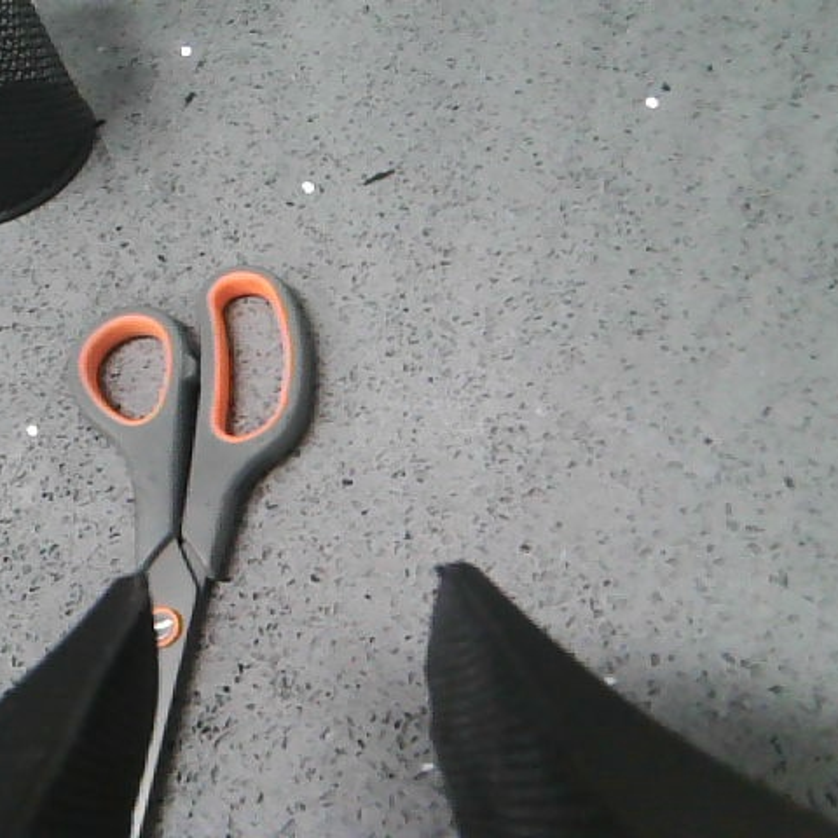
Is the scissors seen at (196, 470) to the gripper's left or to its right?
I'm going with left.
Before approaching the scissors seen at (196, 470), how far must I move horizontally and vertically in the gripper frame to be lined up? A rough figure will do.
It's 0.03 m to the left and 0.03 m down in the gripper's frame.
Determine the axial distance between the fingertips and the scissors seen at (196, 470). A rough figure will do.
0.13 m from the fingertips.
